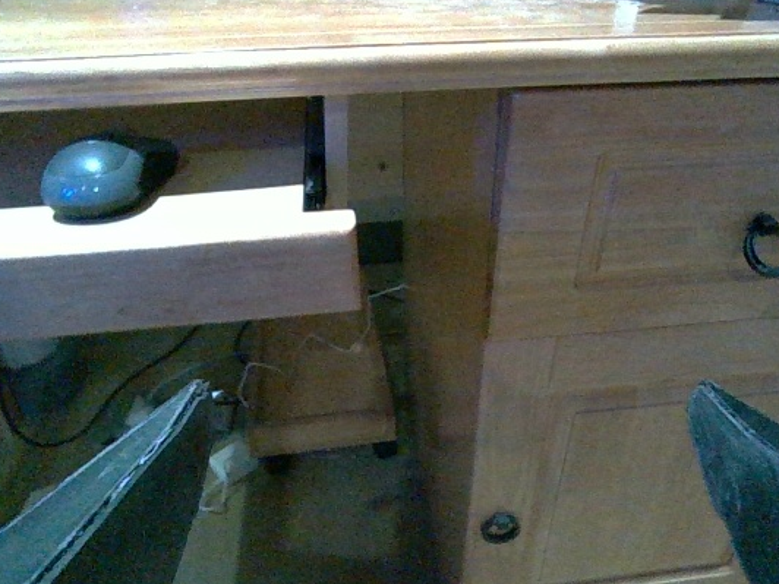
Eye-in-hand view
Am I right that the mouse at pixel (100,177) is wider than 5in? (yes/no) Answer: no
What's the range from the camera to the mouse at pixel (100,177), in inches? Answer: Roughly 11.8in.
